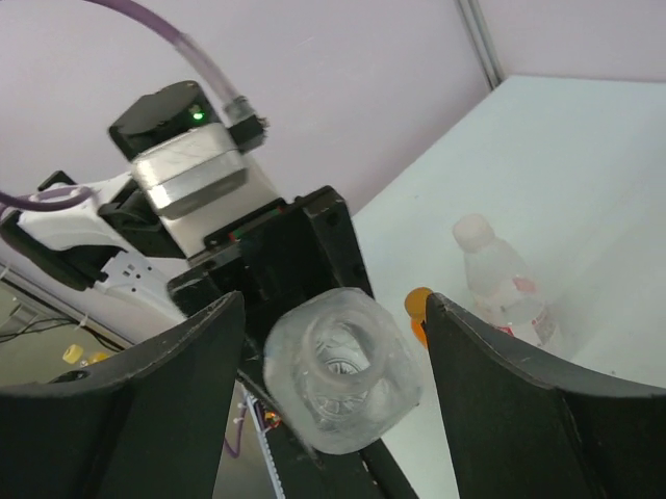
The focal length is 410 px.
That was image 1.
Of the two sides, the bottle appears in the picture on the right.
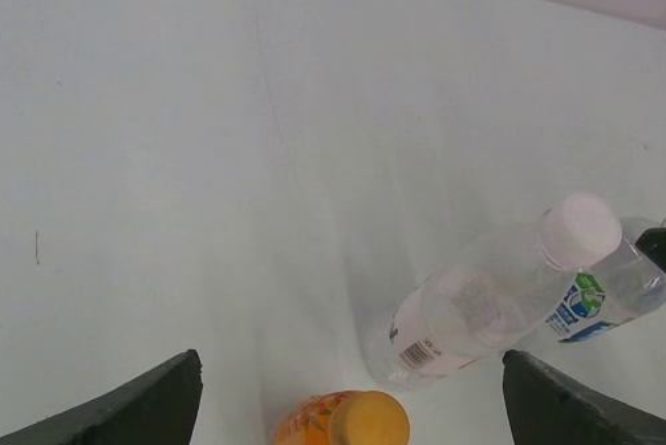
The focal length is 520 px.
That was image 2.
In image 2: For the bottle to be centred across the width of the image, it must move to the left.
